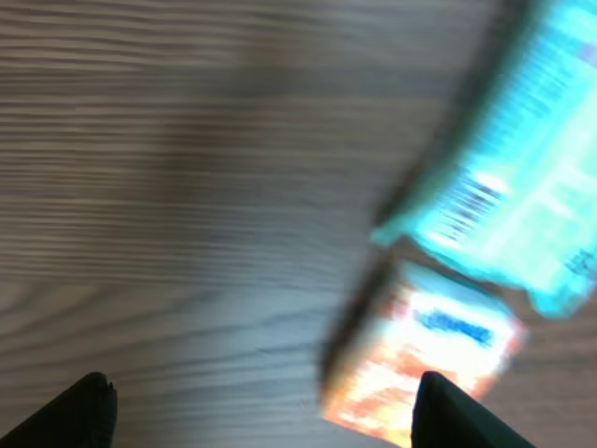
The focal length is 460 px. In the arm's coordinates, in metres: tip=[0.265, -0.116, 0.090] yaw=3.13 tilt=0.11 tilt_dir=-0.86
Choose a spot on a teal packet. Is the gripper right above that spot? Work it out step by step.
Teal packet: pixel (576, 164)
Where the gripper would land: (271, 231)
Gap right in the picture ≈ 0.099 m
Gap up in the picture ≈ 0.036 m
Picture right, in the arm's axes = (cos(yaw), sin(yaw)) = (cos(3.13), sin(3.13)) = (-1.000, 0.012)
Picture up, in the arm's axes = (-sin(yaw), cos(yaw)) = (-0.012, -1.000)
Move = gap right * picture right + gap up * picture up = 0.099 * (-1.000, 0.012) + 0.036 * (-0.012, -1.000) = (-0.099, -0.035) m
Target = tip + move = (0.265, -0.116) + (-0.099, -0.035) = (0.166, -0.151) m
Length of the move = sqrt((-0.099)^2 + (-0.035)^2) = 0.105 m
Lined up (within 0.02 m)? 0.105 >= 0.02, so no
